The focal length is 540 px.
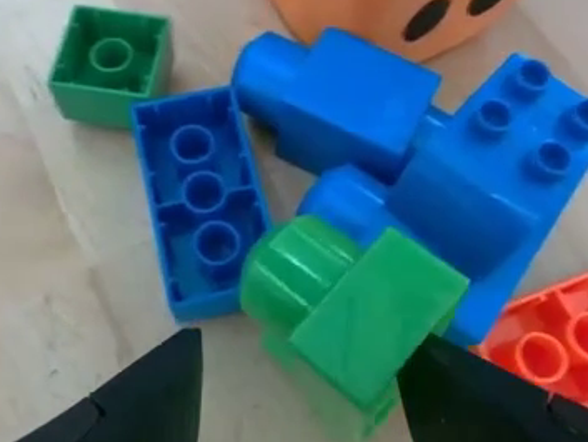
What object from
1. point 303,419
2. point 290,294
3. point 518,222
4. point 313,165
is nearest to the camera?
point 290,294

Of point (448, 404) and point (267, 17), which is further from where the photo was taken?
point (267, 17)

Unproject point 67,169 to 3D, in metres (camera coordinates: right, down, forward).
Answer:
(-0.075, -0.017, 0.172)

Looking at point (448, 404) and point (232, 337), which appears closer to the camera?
point (448, 404)

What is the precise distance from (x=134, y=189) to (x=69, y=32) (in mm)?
53

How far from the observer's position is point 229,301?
14.4 cm

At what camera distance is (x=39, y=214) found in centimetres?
16.5

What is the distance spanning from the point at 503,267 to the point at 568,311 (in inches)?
1.04

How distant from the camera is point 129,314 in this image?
0.511 feet

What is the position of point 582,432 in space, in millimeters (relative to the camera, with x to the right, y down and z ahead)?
(34, 25, 65)

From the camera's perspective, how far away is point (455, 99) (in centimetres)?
19.9

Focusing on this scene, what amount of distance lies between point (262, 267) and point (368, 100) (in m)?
0.069

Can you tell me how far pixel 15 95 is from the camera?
0.182 meters

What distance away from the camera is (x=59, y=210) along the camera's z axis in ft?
0.546

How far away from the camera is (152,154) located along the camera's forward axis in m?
0.160

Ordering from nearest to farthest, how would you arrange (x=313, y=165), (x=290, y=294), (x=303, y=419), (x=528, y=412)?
(x=528, y=412)
(x=290, y=294)
(x=303, y=419)
(x=313, y=165)

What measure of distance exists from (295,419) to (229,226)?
0.057 metres

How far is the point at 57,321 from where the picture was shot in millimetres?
152

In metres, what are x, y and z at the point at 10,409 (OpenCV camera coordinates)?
(-0.079, 0.053, 0.141)

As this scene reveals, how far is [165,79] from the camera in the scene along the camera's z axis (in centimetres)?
18.0

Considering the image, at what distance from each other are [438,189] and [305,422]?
7.3 cm

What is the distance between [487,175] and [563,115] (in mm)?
26

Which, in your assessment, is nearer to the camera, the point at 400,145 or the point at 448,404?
the point at 448,404
